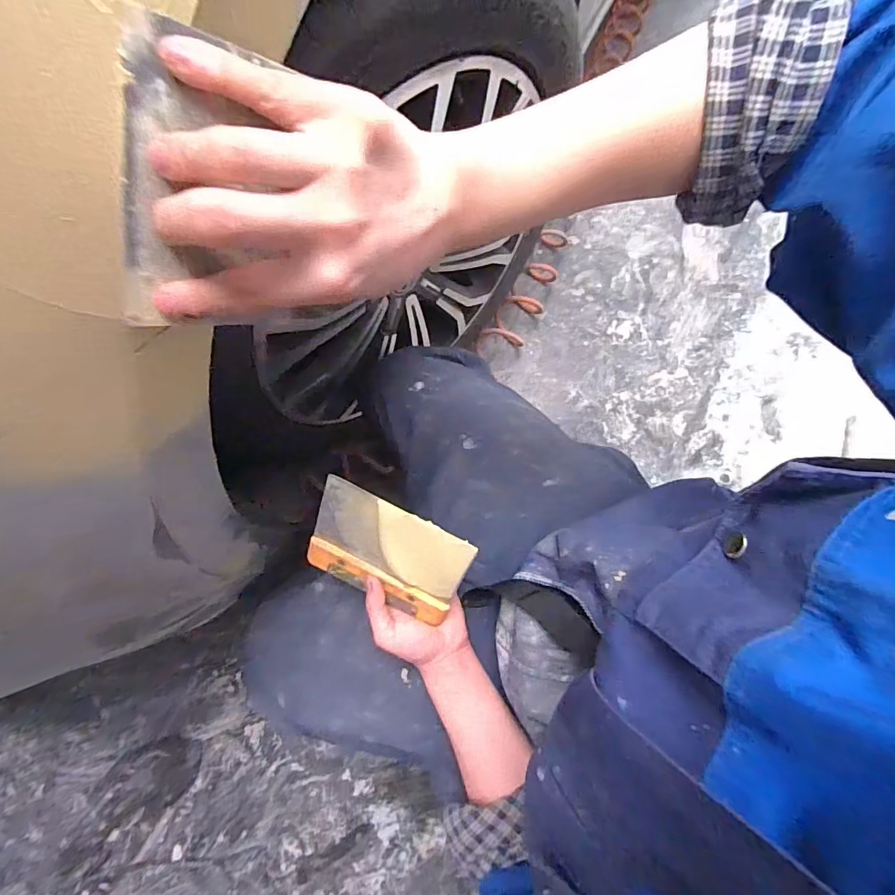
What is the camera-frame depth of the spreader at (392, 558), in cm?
43.8
